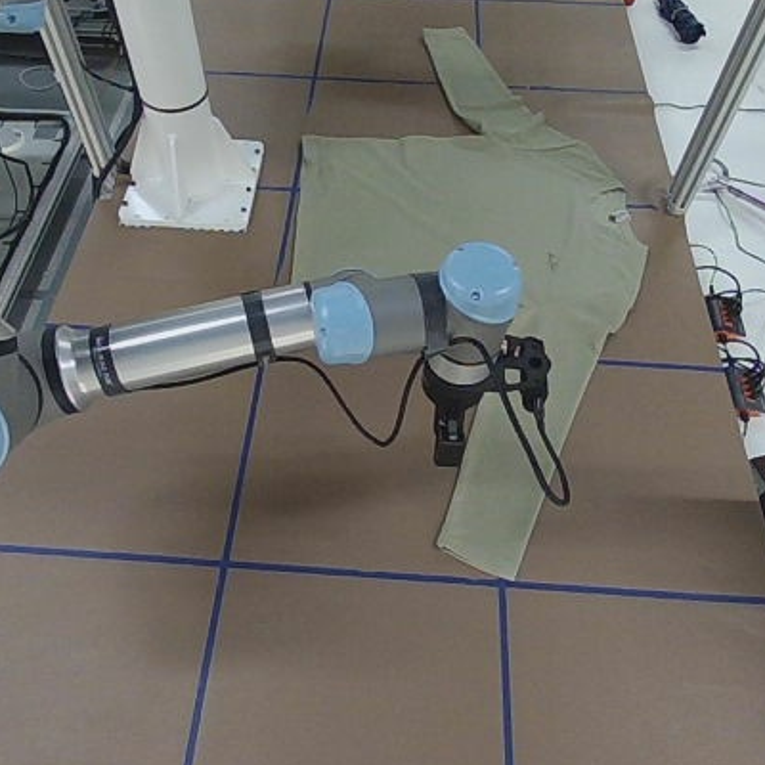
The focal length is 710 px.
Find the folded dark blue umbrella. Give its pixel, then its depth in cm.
(681, 18), 199.4 cm
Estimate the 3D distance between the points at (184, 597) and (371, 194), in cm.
87.2
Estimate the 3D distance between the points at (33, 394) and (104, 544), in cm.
43.2
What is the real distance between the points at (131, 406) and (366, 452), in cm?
40.1
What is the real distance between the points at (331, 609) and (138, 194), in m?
0.930
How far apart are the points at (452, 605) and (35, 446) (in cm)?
69.4
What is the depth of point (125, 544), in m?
1.037
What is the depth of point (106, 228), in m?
1.405
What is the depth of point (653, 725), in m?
0.900
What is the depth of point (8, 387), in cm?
61.4
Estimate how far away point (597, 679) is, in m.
0.933
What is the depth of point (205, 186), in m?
1.429
